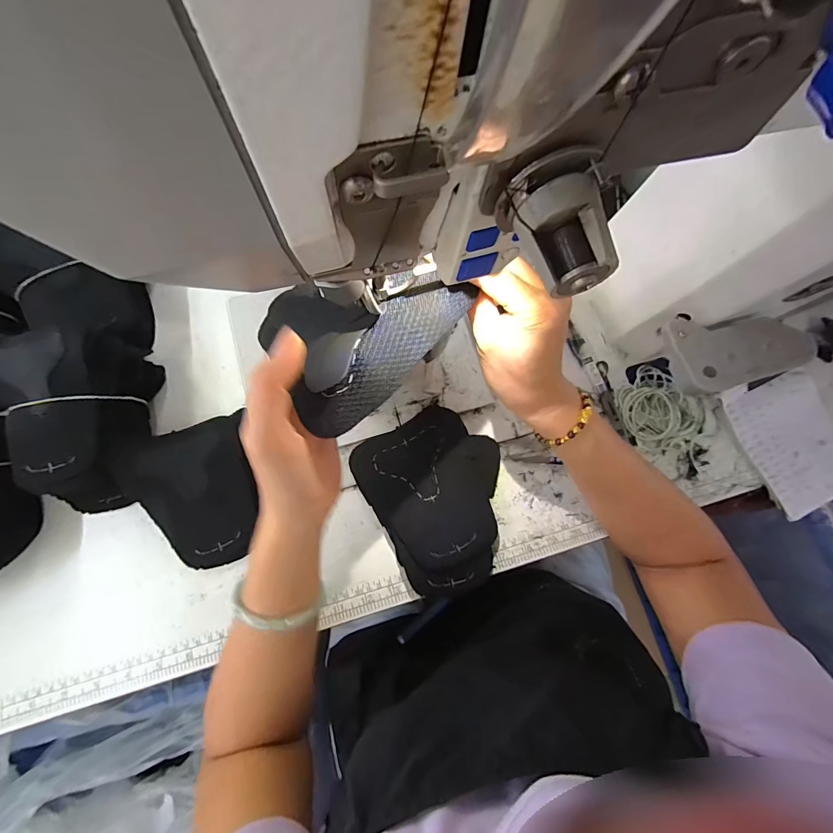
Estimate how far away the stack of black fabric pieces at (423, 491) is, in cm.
37.8
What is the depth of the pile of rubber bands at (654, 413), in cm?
42.1
